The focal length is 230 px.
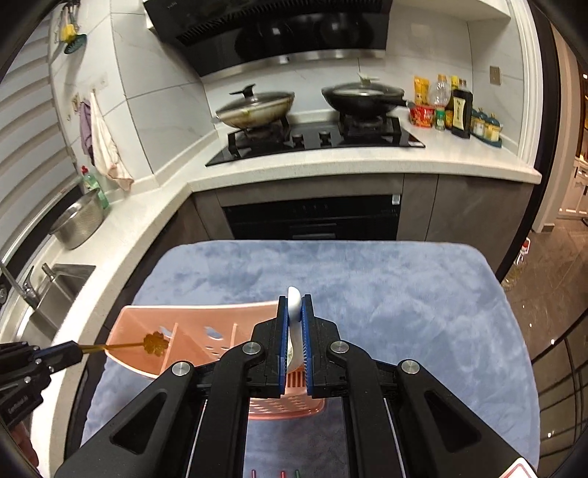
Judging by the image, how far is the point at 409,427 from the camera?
0.139 feet

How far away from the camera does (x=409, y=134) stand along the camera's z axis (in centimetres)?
70.8

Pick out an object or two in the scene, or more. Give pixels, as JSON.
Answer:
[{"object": "range hood", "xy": [265, 33]}]

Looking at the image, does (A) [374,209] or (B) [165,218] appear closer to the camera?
(B) [165,218]

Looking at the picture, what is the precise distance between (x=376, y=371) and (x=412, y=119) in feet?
3.686

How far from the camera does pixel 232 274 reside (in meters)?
0.408

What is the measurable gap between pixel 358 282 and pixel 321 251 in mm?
99

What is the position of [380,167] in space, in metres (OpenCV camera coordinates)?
(0.240, -0.224, 0.586)

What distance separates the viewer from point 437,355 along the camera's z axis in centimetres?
21.9

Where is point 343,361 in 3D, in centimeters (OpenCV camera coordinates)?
(1.6, 3.9, 6.9)

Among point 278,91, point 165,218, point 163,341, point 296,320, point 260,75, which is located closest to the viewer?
point 296,320

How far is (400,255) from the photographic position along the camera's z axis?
0.366 meters

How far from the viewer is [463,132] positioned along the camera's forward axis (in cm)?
67.9

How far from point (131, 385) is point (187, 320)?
0.231 meters

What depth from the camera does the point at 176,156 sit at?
789mm

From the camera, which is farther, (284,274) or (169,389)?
(284,274)

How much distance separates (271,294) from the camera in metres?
0.357

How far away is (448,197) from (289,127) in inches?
28.22
